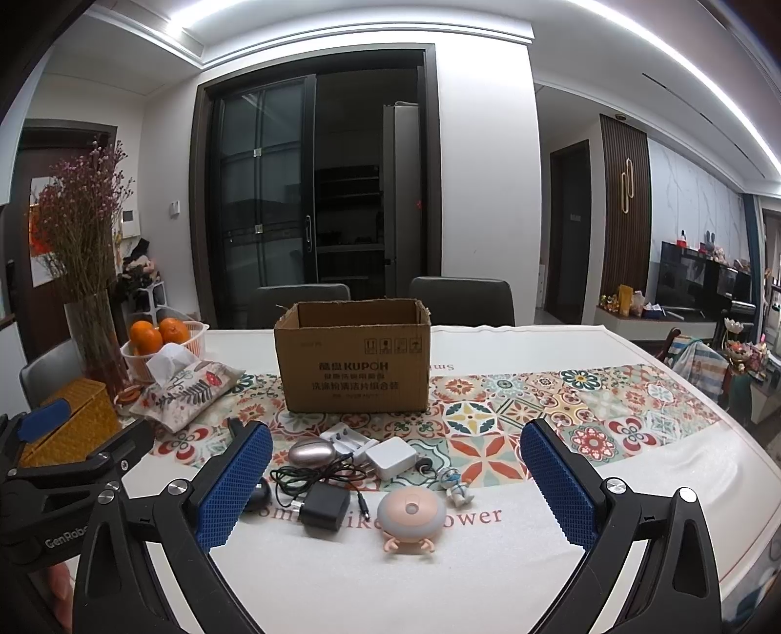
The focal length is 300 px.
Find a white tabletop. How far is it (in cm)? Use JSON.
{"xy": [536, 561], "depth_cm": 21.1}
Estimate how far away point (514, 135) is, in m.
1.317
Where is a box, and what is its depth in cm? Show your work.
Pixel: (352, 356)
Opposite edges: (277, 358), (429, 355)
Size in the image = sqrt((429 - 277)**2 + (358 - 355)**2) = 152 px
Actual size ~ 22.7 cm
Depth = focal length * actual size / size in the image = 300 * 22.7 / 152 = 44.8 cm
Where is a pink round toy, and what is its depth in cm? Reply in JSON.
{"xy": [410, 519], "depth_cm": 25.1}
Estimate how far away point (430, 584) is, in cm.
20.5
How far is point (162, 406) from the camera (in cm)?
37.8
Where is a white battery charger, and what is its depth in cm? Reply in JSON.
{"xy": [349, 436], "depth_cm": 41.0}
